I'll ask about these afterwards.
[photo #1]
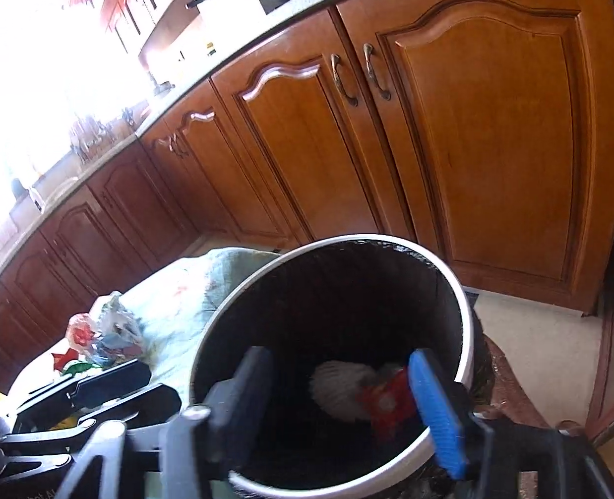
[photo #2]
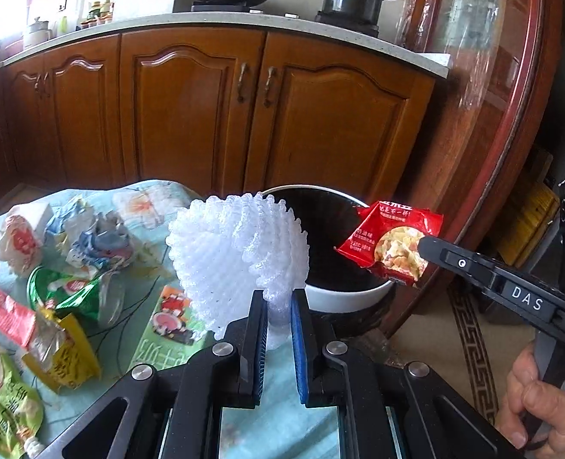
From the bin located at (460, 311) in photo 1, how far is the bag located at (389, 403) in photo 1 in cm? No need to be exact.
Looks like 15 centimeters.
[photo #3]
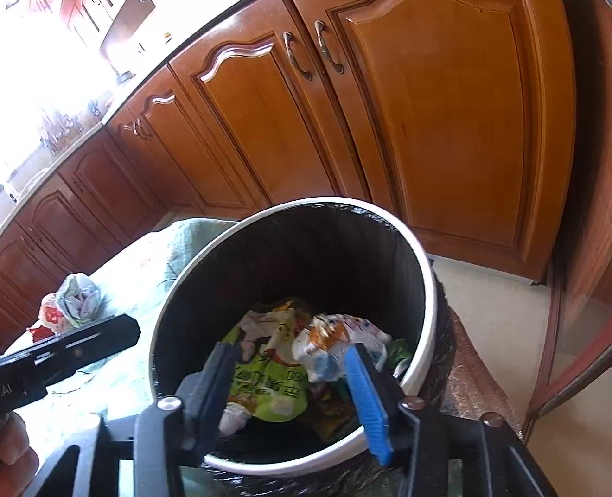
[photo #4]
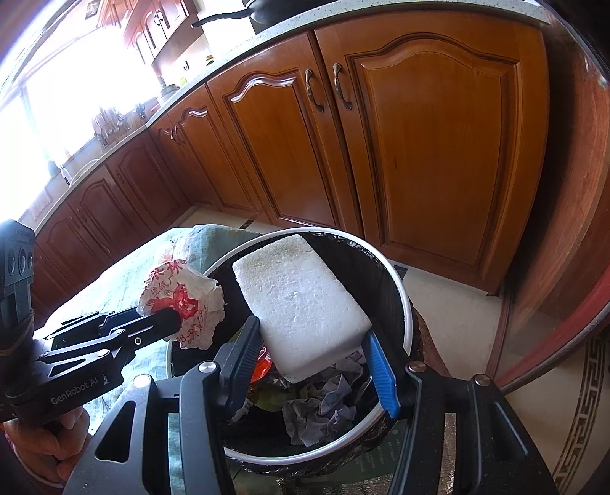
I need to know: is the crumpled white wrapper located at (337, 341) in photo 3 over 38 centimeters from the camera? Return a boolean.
false
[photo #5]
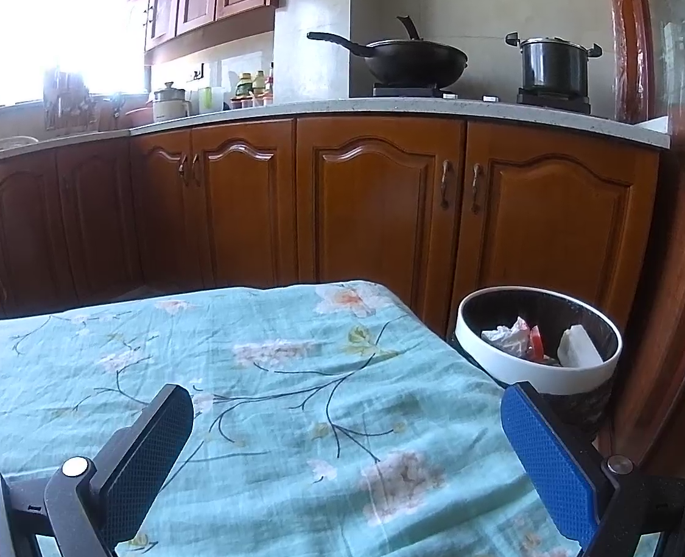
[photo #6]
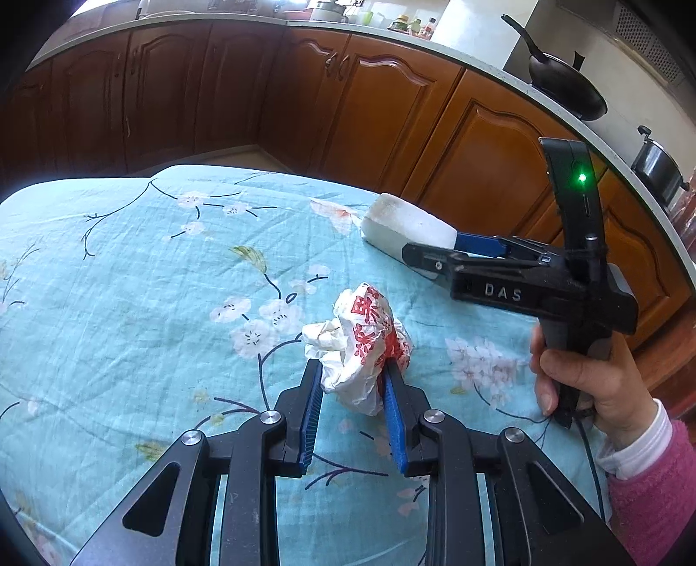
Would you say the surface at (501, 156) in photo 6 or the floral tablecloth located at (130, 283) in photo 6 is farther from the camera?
The surface at (501, 156) in photo 6 is farther.
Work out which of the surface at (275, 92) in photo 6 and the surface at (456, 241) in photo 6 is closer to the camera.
The surface at (456, 241) in photo 6 is in front.
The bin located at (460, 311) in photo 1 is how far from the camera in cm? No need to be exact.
15 centimeters, roughly.
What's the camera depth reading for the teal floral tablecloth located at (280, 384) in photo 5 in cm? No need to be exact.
Roughly 37 centimeters.
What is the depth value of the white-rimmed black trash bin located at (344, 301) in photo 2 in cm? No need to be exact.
Roughly 24 centimeters.
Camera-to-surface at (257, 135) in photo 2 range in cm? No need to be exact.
I'd estimate 78 centimeters.
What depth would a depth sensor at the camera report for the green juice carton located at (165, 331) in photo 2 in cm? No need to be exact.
Maybe 23 centimeters.
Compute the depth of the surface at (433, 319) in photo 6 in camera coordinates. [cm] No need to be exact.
Close to 23 centimeters.
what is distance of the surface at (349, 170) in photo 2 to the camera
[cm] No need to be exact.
Approximately 85 centimeters.
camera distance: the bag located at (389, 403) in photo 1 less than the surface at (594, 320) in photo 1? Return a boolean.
true
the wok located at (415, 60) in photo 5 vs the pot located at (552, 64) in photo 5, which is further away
The wok is deeper.
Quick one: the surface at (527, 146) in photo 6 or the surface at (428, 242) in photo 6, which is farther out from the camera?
The surface at (527, 146) in photo 6, by depth.
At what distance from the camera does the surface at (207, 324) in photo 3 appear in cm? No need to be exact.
Maybe 22 centimeters.
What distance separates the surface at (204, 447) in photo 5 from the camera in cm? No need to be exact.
It's roughly 28 centimeters from the lens.
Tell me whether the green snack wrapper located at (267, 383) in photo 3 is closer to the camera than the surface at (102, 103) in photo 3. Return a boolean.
true
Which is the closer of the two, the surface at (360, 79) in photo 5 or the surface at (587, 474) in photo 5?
That's the surface at (587, 474) in photo 5.
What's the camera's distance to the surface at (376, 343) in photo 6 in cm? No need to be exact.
11 centimeters.
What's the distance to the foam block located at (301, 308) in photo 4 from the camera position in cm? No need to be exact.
It's 12 centimeters away.
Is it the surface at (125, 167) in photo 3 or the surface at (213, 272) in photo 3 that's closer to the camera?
The surface at (213, 272) in photo 3 is nearer.
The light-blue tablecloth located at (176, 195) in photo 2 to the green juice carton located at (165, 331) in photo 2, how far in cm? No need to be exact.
Estimated: 24 centimeters.
